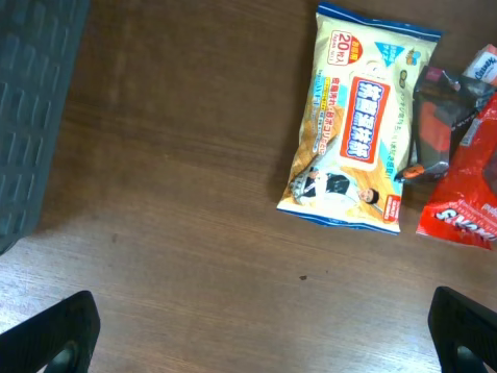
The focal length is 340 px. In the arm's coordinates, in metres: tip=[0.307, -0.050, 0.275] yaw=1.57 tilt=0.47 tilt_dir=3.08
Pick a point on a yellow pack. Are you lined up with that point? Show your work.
Yellow pack: at (343, 192)
Going straight down, the gripper lands at: (257, 221)
Offset right in the image ≈ 0.087 m
Offset up in the image ≈ 0.033 m
Image right, in the arm's axes = (cos(yaw), sin(yaw)) = (cos(1.57), sin(1.57)) = (0.001, 1.000)
Image up, in the arm's axes = (-sin(yaw), cos(yaw)) = (-1.000, 0.001)
Move = offset right × image right + offset up × image up = 0.087 × (0.001, 1.000) + 0.033 × (-1.000, 0.001) = (-0.033, 0.087) m
New position = tip + move = (0.307, -0.050) + (-0.033, 0.087) = (0.274, 0.037) m
Distance to move = √((-0.033)² + 0.087²) = 0.093 m
Lined up (within 0.02 m)? 0.093 ≥ 0.02, so no
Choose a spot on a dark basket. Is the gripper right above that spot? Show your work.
Dark basket: at (5, 41)
Going straight down, the gripper lands at: (257, 221)
Offset right in the image ≈ -0.190 m
Offset up in the image ≈ 0.144 m
Image right, in the arm's axes = (cos(yaw), sin(yaw)) = (cos(1.57), sin(1.57)) = (0.001, 1.000)
Image up, in the arm's axes = (-sin(yaw), cos(yaw)) = (-1.000, 0.001)
Move = offset right × image right + offset up × image up = -0.190 × (0.001, 1.000) + 0.144 × (-1.000, 0.001) = (-0.144, -0.190) m
New position = tip + move = (0.307, -0.050) + (-0.144, -0.190) = (0.163, -0.240) m
Distance to move = √((-0.144)² + (-0.190)²) = 0.238 m
Lined up (within 0.02 m)? 0.238 ≥ 0.02, so no
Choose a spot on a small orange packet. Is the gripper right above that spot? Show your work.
Small orange packet: at (493, 68)
Going straight down, the gripper lands at: (257, 221)
Offset right in the image ≈ 0.249 m
Offset up in the image ≈ 0.166 m
Image right, in the arm's axes = (cos(yaw), sin(yaw)) = (cos(1.57), sin(1.57)) = (0.001, 1.000)
Image up, in the arm's axes = (-sin(yaw), cos(yaw)) = (-1.000, 0.001)
Move = offset right × image right + offset up × image up = 0.249 × (0.001, 1.000) + 0.166 × (-1.000, 0.001) = (-0.166, 0.249) m
New position = tip + move = (0.307, -0.050) + (-0.166, 0.249) = (0.141, 0.199) m
Distance to move = √((-0.166)² + 0.249²) = 0.299 m
Lined up (within 0.02 m)? 0.299 ≥ 0.02, so no
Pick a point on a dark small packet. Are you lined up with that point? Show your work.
Dark small packet: at (451, 95)
Going straight down, the gripper lands at: (257, 221)
Offset right in the image ≈ 0.205 m
Offset up in the image ≈ 0.137 m
Image right, in the arm's axes = (cos(yaw), sin(yaw)) = (cos(1.57), sin(1.57)) = (0.001, 1.000)
Image up, in the arm's axes = (-sin(yaw), cos(yaw)) = (-1.000, 0.001)
Move = offset right × image right + offset up × image up = 0.205 × (0.001, 1.000) + 0.137 × (-1.000, 0.001) = (-0.137, 0.205) m
New position = tip + move = (0.307, -0.050) + (-0.137, 0.205) = (0.170, 0.155) m
Distance to move = √((-0.137)² + 0.205²) = 0.247 m
Lined up (within 0.02 m)? 0.247 ≥ 0.02, so no
